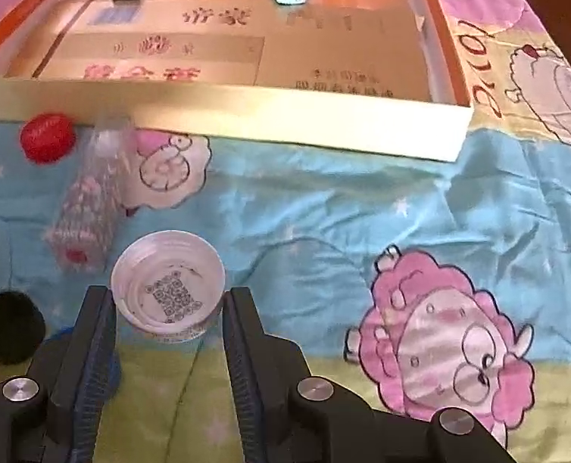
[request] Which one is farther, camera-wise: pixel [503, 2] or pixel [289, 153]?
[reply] Pixel [503, 2].
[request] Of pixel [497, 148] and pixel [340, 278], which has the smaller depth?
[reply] Pixel [340, 278].
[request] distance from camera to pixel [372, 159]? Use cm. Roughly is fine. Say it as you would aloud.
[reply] Twenty-two centimetres.
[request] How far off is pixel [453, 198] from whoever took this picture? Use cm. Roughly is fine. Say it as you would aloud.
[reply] Twenty-one centimetres.
